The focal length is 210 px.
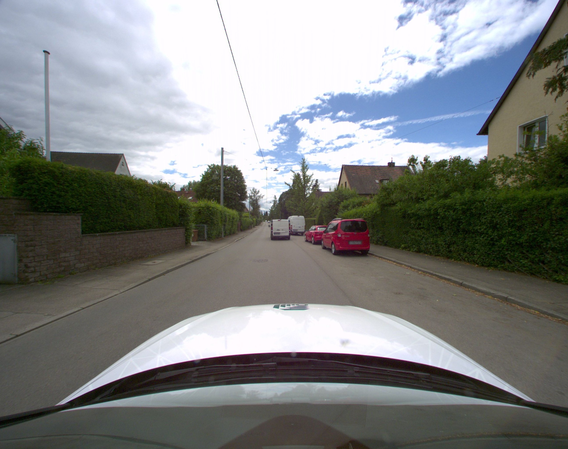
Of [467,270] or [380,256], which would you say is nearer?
[467,270]

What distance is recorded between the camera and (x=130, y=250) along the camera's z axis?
8405 mm

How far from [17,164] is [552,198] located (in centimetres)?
1318

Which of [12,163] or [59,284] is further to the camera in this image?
[12,163]

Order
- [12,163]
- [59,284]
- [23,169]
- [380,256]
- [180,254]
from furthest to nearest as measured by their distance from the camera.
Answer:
[180,254] > [380,256] > [12,163] > [23,169] > [59,284]

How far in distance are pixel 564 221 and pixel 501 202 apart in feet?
4.26

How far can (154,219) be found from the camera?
10.1 m

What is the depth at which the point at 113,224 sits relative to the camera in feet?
25.7

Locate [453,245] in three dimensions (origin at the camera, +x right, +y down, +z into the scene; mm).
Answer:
(5884, 772, 7561)

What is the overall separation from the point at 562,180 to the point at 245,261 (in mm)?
9139

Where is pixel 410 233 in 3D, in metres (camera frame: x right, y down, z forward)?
(5.71, 0.45, 9.90)

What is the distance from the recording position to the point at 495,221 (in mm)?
5843

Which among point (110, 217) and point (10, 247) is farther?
point (110, 217)

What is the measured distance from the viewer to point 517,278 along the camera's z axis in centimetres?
509

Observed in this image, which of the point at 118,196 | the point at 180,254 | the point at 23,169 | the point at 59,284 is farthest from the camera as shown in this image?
the point at 180,254

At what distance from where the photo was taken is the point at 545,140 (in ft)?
16.7

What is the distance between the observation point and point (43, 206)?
5.87 meters

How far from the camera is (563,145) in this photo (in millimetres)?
5105

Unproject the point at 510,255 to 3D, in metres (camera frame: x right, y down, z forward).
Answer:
(5.95, 0.85, 5.68)

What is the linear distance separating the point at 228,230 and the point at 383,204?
1860 centimetres

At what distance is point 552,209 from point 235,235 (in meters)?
25.7

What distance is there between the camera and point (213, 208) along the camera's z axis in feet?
58.0

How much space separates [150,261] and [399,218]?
1123 centimetres
